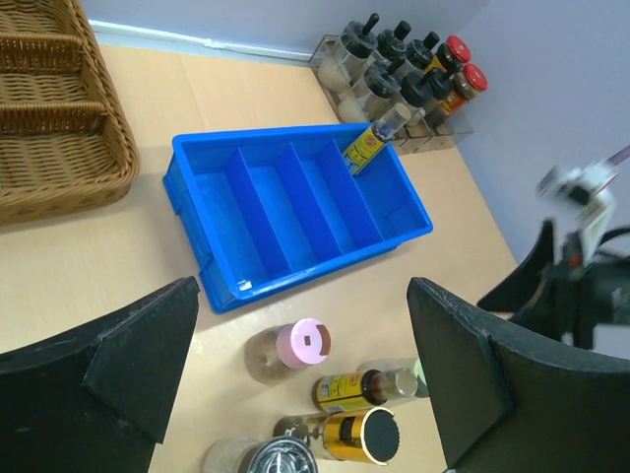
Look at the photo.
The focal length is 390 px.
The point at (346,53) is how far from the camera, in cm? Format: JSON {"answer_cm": 65.9}
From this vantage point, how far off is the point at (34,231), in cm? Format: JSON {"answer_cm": 39.0}
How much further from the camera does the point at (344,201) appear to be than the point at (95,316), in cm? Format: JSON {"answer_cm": 21.1}
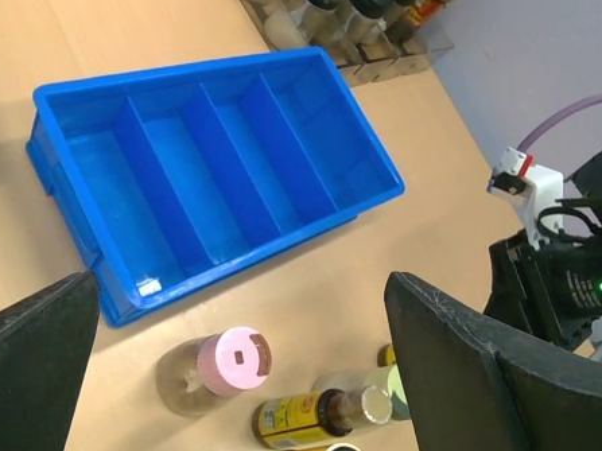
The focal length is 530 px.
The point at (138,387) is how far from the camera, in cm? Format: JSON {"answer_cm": 43.4}
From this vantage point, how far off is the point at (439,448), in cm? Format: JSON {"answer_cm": 11.1}
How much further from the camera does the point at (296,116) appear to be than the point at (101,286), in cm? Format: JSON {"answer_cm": 23.3}
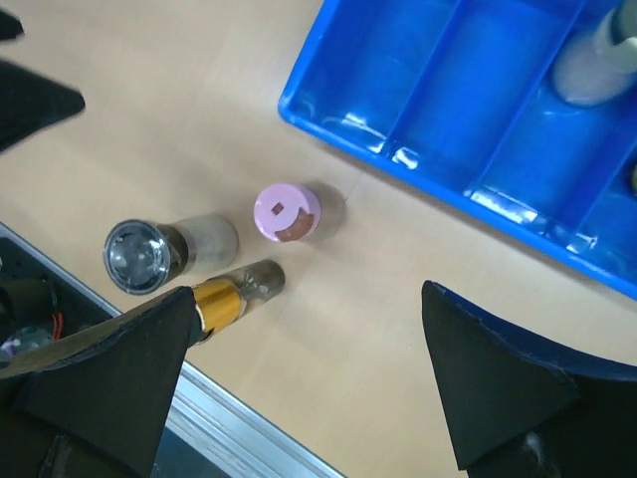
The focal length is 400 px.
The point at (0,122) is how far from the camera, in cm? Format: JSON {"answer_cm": 18.9}
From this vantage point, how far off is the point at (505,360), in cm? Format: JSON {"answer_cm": 8.2}
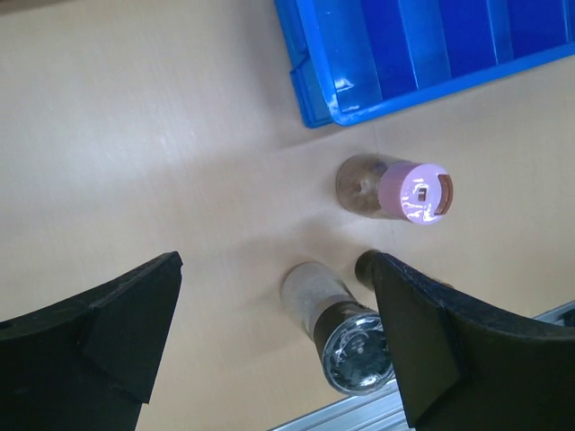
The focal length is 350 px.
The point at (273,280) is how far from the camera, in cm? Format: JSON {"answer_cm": 35.5}
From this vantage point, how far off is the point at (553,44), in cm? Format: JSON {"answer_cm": 33.3}
